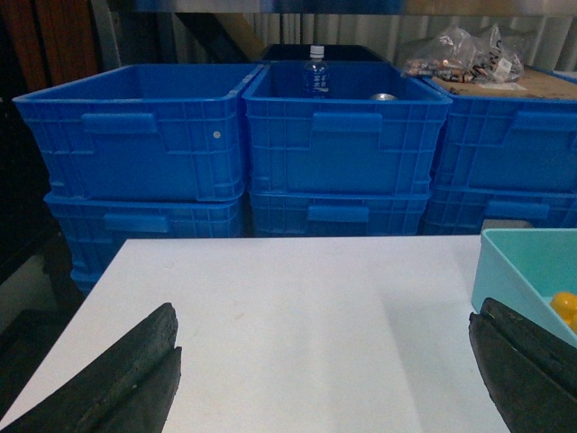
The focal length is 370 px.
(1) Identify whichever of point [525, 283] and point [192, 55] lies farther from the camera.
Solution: point [192, 55]
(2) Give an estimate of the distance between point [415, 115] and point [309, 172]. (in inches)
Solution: 7.3 in
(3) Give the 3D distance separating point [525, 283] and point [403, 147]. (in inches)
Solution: 11.8 in
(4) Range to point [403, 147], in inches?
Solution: 22.7 in
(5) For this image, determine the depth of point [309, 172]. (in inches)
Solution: 23.7 in
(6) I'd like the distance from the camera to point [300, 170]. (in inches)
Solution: 23.7 in
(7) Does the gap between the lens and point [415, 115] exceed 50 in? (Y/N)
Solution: N
